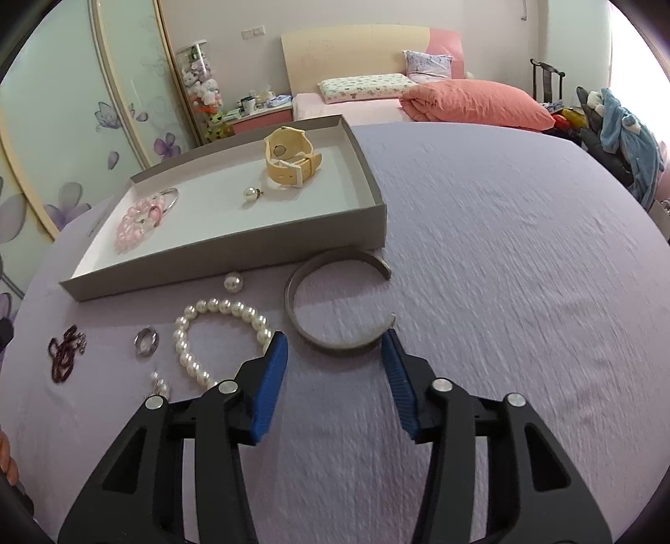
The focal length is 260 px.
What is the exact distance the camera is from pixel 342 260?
165mm

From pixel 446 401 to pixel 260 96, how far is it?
7.019ft

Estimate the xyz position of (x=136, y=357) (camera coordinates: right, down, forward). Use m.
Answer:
(-0.137, 0.060, 0.133)

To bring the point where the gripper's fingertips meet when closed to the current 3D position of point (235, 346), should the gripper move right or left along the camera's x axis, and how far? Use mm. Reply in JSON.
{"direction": "left", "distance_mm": 57}

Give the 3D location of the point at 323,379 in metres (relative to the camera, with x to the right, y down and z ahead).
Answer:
(-0.005, 0.053, 0.119)

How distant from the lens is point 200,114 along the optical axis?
5.132 feet

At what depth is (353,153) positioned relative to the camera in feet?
0.741

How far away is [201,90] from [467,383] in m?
2.155

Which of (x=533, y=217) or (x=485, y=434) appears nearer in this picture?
(x=485, y=434)

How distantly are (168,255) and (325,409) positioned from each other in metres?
0.138

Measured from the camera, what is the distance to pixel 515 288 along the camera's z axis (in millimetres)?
135

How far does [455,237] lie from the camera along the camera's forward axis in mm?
168

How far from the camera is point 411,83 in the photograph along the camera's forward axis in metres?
1.356

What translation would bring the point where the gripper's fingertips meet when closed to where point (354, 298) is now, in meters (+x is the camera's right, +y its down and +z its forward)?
(0.010, -0.021, 0.017)

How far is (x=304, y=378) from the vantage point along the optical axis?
120 millimetres

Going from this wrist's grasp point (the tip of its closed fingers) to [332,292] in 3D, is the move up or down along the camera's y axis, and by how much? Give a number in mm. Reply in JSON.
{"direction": "up", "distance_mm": 24}

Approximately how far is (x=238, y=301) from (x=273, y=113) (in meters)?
1.814

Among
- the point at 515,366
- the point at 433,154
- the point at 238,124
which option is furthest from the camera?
the point at 238,124

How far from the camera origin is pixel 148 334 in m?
0.143

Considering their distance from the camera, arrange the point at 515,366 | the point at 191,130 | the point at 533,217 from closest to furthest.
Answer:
the point at 515,366, the point at 533,217, the point at 191,130

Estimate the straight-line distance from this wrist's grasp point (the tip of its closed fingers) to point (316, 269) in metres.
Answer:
0.052

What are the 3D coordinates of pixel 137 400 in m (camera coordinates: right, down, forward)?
(-0.125, 0.082, 0.113)

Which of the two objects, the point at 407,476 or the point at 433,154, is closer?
the point at 407,476

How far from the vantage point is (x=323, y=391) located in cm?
11.5

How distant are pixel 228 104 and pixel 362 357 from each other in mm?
2263

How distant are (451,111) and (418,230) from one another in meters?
0.981

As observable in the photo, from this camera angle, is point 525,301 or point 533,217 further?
point 533,217
